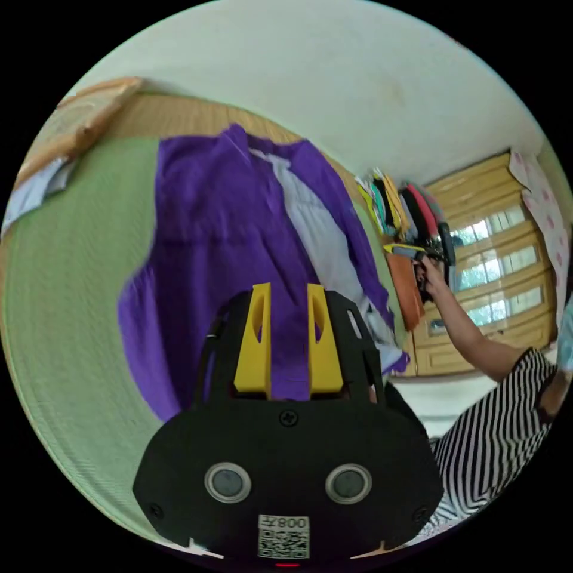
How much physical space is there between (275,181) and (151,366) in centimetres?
38.5

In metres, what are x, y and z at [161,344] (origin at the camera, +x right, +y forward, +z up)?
(-0.128, 0.137, -0.052)

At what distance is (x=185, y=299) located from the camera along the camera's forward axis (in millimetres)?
167

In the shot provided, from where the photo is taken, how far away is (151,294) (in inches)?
5.57

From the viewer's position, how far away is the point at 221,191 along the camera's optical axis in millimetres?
226

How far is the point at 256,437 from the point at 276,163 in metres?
0.48

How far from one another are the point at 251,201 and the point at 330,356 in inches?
10.90

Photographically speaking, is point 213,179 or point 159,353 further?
point 213,179

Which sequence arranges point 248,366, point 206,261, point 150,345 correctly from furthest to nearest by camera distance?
1. point 206,261
2. point 150,345
3. point 248,366

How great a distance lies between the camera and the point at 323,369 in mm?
70

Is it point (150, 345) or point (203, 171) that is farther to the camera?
point (203, 171)

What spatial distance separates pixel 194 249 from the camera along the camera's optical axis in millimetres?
185

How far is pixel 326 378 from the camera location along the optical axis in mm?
67

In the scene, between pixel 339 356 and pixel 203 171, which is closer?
pixel 339 356

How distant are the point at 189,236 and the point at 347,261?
35.9cm

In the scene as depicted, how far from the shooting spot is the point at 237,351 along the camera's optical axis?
78 mm

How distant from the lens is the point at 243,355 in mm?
76

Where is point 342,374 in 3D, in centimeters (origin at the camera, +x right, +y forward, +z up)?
(2.4, 6.8, -3.6)

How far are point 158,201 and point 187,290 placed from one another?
125mm

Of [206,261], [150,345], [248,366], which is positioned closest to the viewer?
[248,366]

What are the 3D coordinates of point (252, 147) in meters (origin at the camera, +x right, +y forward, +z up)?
(-0.086, 0.311, 0.349)

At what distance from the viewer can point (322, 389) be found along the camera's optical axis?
0.06 metres

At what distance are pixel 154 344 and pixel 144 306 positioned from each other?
40mm
